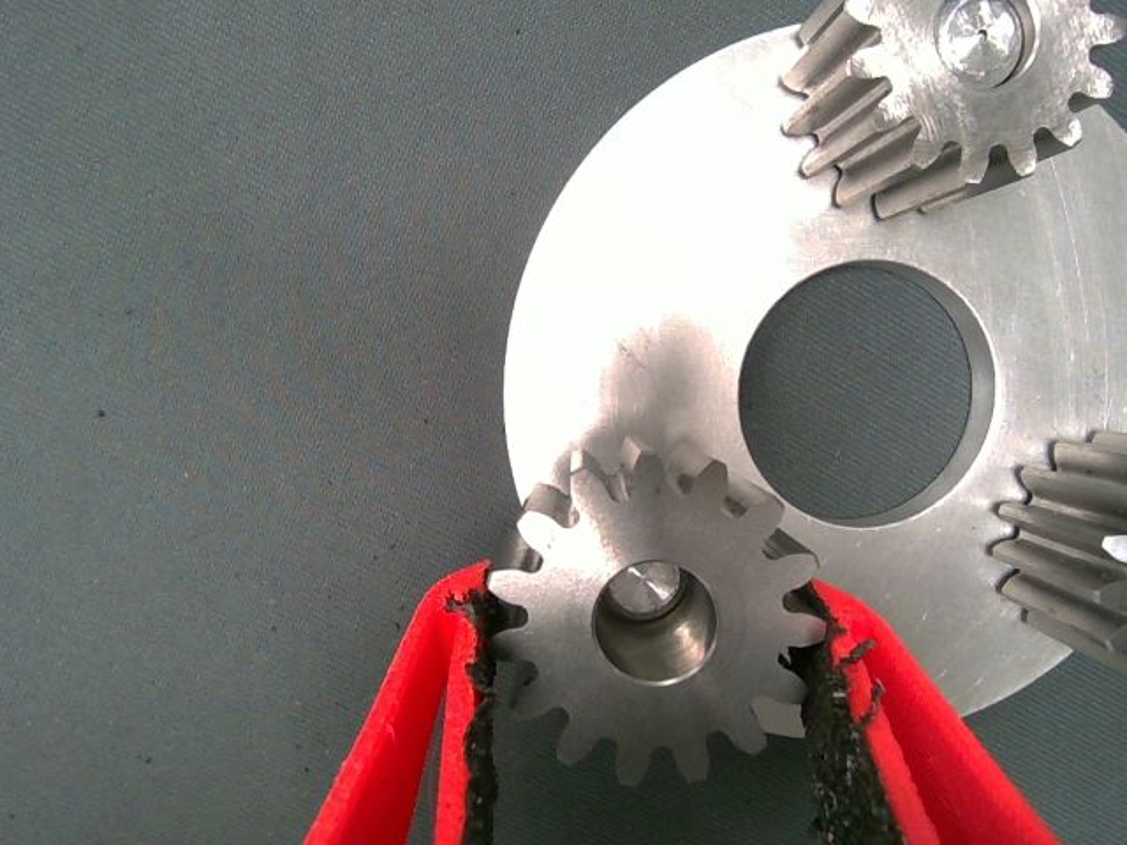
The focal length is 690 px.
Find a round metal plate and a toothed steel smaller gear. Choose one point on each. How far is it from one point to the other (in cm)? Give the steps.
Round metal plate: at (682, 229), depth ≈ 12.7 cm
Toothed steel smaller gear: at (643, 558), depth ≈ 8.1 cm
Gap in the image plane ≈ 5.3 cm
Depth gap = 12.7 − 8.1 = 4.6 cm
Total distance = √(gap in the image plane² + depth gap²) = √(5.3² + 4.6²) = 7.0 cm
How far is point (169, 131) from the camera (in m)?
0.125
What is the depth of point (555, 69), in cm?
13.0
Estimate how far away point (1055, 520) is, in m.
0.125
